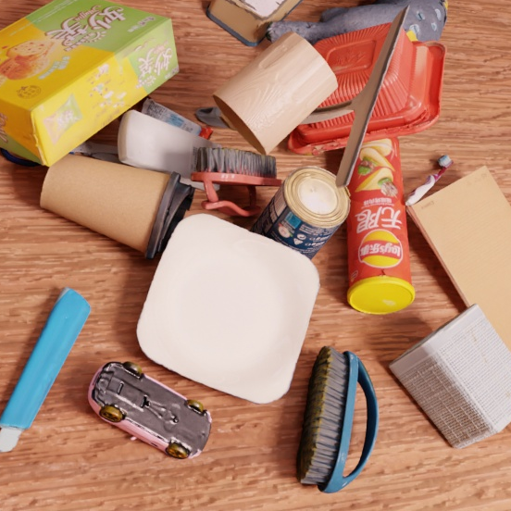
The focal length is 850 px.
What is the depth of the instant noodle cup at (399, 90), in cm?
100.2
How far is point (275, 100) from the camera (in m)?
0.850
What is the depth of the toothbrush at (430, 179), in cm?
102.5
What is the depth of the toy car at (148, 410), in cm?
77.8
